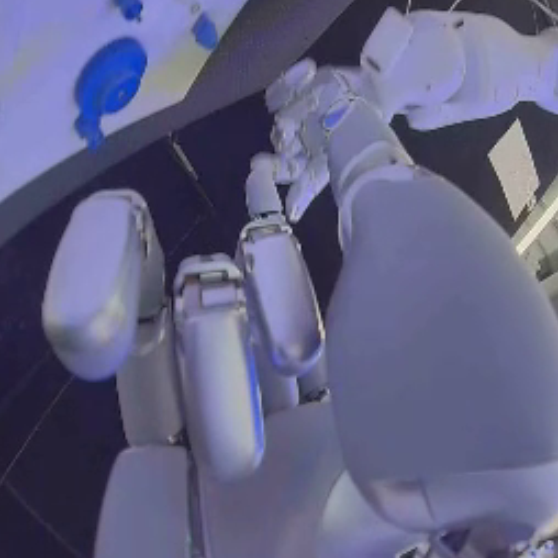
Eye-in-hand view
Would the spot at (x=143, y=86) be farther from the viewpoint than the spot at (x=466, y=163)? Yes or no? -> No.
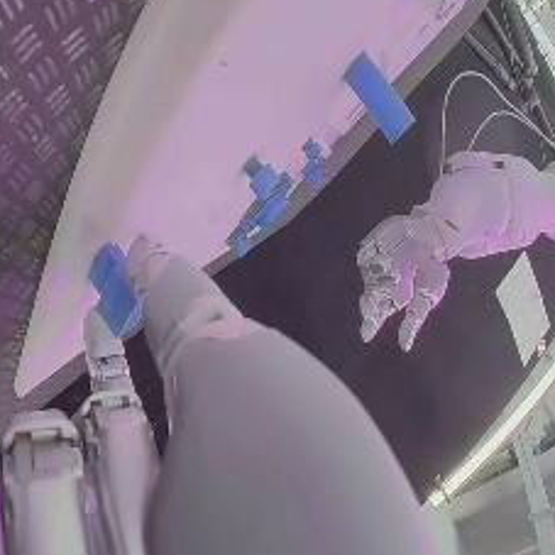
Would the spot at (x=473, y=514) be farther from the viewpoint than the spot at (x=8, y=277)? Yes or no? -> Yes.
